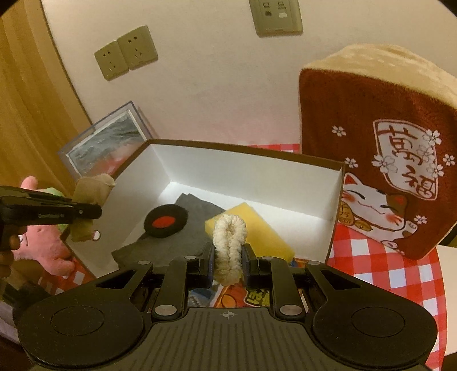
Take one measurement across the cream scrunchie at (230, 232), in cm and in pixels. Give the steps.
Physical size ≈ 5.1 cm
Edges: (223, 285), (232, 214)
Size in pixels = √((232 - 223)² + (285 - 214)²) = 72 px
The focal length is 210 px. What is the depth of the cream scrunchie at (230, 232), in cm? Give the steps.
Depth = focal length × physical size / size in pixels = 210 × 5.1 / 72 = 14.9 cm
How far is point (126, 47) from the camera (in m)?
0.353
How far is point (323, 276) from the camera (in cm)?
7.6
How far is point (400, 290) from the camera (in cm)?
20.2
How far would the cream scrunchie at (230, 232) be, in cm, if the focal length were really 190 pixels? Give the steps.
Depth = focal length × physical size / size in pixels = 190 × 5.1 / 72 = 13.5 cm
